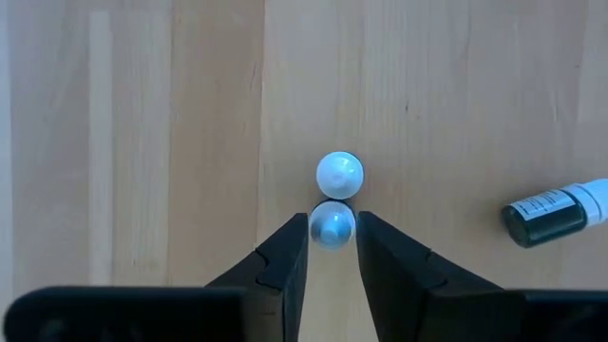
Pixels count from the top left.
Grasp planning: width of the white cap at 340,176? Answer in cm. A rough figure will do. Somewhere near 2 cm.
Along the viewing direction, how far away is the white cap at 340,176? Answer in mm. Close to 115 mm.
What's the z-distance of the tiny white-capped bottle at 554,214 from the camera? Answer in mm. Close to 118 mm.
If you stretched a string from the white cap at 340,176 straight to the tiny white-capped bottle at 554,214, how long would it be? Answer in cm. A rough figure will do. That's roughly 8 cm.
